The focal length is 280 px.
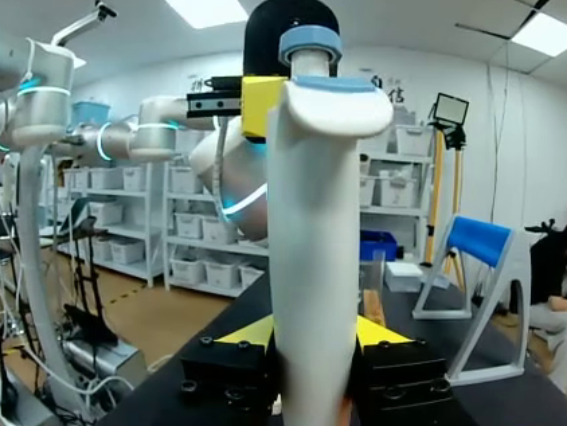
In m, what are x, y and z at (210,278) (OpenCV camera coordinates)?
(-0.689, 0.606, 2.535)

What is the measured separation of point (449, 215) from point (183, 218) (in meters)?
2.560

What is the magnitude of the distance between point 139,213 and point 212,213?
43.61 inches

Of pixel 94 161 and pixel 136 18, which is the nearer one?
pixel 94 161

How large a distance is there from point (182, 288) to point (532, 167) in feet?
12.995

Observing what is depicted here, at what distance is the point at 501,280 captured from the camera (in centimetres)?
31.9

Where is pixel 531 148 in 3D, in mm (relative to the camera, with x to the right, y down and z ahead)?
(2642, -714, 2129)

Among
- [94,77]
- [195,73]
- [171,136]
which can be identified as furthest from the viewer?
[94,77]

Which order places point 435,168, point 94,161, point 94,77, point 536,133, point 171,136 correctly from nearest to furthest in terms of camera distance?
point 171,136 → point 94,161 → point 435,168 → point 536,133 → point 94,77

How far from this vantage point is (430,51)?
233.7 centimetres

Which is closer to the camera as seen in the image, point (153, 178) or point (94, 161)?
point (94, 161)

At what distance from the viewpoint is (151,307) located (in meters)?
2.229

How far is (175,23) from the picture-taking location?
2.216m

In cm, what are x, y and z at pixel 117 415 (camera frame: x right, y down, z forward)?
(-24.2, 27.7, 26.8)

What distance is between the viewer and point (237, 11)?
2036 mm

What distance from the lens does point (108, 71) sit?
10.412ft

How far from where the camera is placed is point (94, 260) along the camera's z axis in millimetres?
2988

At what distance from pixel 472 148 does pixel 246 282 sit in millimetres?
2540

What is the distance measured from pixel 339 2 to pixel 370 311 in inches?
92.45

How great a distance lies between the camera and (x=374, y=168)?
2270 millimetres

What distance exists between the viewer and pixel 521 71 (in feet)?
6.707

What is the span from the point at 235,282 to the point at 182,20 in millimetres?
2584

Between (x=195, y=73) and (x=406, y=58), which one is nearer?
(x=406, y=58)
